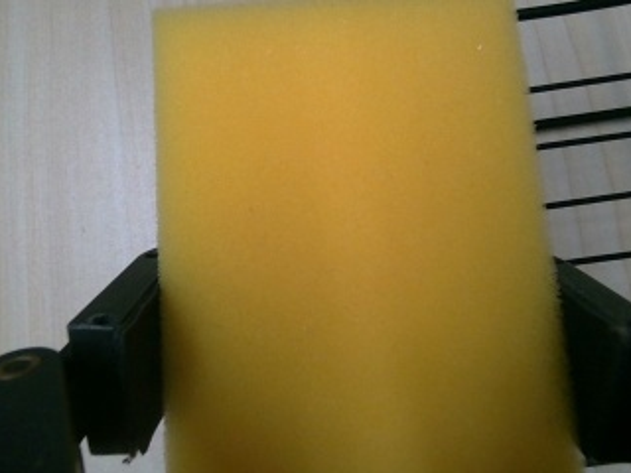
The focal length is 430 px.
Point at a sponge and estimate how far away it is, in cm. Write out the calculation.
Pixel: (350, 237)
Edges: (160, 242), (545, 234)
Size in the image = √((545 - 160)² + (242 - 234)²) = 385 px
True size ≈ 6.7 cm
Depth = focal length · true size / size in the image = 430 · 6.7 / 385 = 7.5 cm
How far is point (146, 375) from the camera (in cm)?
7.2
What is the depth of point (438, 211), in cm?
7.1
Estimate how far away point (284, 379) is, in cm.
6.9
